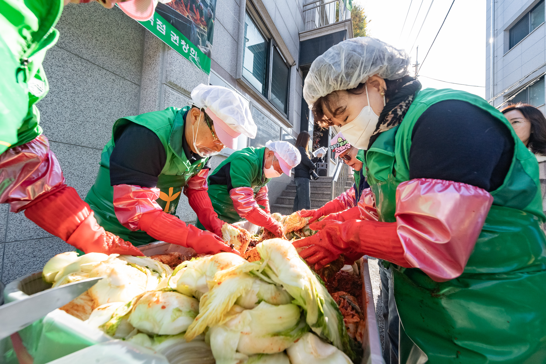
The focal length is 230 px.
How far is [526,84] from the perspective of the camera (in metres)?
11.6

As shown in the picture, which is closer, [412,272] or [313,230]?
[412,272]

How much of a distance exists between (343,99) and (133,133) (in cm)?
158

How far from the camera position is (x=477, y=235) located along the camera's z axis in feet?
2.87

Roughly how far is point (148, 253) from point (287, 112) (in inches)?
403

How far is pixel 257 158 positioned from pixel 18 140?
105 inches

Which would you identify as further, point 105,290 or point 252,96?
point 252,96

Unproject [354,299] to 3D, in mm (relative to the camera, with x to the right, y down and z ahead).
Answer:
(440, 631, 1261)

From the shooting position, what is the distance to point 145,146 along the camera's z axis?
1.82m

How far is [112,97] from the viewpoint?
10.9 ft

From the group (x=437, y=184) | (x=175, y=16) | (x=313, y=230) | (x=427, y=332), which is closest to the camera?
(x=437, y=184)

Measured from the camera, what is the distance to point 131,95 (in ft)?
12.0

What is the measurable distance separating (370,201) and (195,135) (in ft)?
5.36

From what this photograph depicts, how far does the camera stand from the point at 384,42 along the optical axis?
148cm

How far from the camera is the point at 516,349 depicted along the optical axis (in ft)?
2.91

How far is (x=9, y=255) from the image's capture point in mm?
2482

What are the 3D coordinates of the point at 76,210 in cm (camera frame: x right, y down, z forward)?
(-122, 18, 146)

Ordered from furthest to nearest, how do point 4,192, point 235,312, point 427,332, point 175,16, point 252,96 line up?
point 252,96 → point 175,16 → point 4,192 → point 427,332 → point 235,312

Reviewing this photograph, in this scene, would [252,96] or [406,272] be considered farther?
[252,96]

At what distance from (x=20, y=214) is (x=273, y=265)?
10.5 feet

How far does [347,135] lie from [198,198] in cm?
179

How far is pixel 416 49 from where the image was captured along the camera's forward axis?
40.6 feet

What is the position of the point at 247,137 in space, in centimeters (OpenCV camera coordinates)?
(-79, -136, 721)
